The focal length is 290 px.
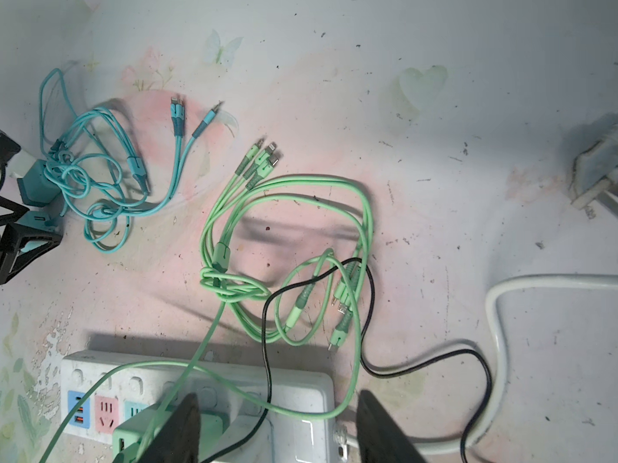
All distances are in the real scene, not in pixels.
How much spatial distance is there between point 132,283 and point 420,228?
300 millimetres

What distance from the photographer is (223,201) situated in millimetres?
281

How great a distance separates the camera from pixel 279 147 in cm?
27.3

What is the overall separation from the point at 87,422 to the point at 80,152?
298mm

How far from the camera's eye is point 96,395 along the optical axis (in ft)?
0.906

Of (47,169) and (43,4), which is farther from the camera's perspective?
(43,4)

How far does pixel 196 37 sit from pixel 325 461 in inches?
15.22

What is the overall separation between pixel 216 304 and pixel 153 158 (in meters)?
0.170

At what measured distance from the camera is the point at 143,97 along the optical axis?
1.060 ft

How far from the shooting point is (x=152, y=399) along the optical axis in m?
0.257

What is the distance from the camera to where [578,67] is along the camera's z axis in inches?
8.66

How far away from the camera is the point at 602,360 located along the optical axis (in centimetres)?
20.5

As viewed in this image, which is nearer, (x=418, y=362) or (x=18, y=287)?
(x=418, y=362)

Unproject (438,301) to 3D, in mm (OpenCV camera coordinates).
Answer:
(94, 49, 230)

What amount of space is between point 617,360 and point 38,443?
593 mm

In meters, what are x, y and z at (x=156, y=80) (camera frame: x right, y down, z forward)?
(-0.174, -0.160, 0.319)

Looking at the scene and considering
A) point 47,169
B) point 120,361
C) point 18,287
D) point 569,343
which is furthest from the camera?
point 18,287

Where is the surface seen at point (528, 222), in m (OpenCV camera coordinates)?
(0.147, -0.005, 0.220)

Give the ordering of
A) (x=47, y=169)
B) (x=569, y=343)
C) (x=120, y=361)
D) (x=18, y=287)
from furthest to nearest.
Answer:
(x=18, y=287) > (x=47, y=169) > (x=120, y=361) > (x=569, y=343)

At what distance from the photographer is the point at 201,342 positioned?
0.263 meters

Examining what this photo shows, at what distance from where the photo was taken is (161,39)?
32.0 centimetres

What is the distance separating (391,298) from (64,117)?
449 mm
